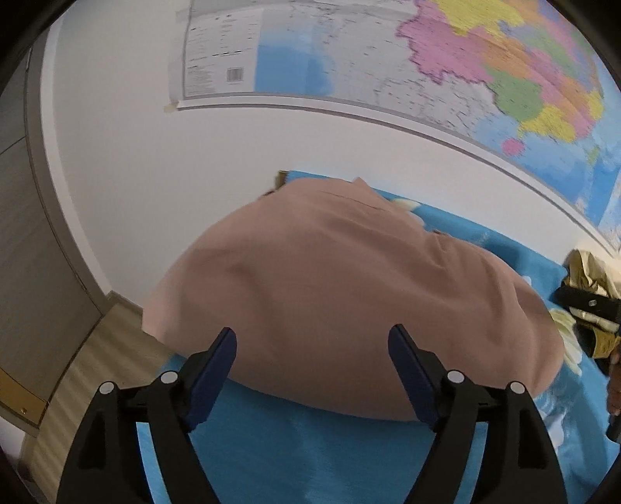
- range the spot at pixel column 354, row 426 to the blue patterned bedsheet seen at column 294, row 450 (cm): 4.2
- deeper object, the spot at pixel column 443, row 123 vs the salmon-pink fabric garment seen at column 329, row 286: spot at pixel column 443, row 123
